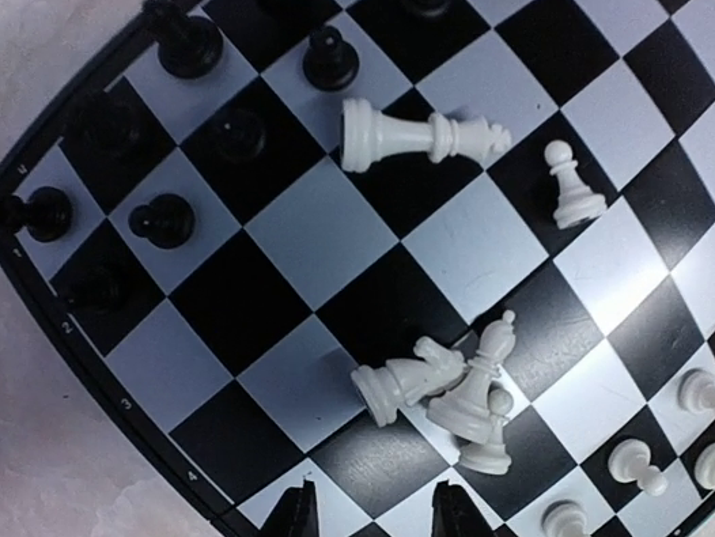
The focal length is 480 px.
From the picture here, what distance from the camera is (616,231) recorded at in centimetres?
13.3

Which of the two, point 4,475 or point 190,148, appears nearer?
point 190,148

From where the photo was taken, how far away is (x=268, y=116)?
0.13 meters

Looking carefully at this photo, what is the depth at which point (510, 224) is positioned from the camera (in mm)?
133

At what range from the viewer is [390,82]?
130mm

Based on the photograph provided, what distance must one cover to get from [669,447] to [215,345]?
0.525ft

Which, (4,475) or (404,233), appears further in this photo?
(4,475)

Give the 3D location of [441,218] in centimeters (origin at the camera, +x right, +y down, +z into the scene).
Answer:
(2.3, -1.4, 13.3)

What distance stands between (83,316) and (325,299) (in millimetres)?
79

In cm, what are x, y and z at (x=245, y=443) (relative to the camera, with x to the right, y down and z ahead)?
(-3.5, 5.4, 14.0)

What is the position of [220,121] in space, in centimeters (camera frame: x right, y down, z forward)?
(-3.7, -4.0, 12.3)

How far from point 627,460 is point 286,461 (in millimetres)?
112

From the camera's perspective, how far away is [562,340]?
13.6 cm

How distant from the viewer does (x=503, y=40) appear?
128mm

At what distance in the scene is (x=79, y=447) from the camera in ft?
0.52

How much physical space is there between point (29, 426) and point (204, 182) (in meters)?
0.13

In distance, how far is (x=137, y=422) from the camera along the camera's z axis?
140mm

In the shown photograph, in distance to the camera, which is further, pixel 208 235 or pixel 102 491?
pixel 102 491

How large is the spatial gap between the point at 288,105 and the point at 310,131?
0.01 m

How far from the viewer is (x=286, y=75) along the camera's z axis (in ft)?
0.42

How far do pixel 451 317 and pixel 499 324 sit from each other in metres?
0.01
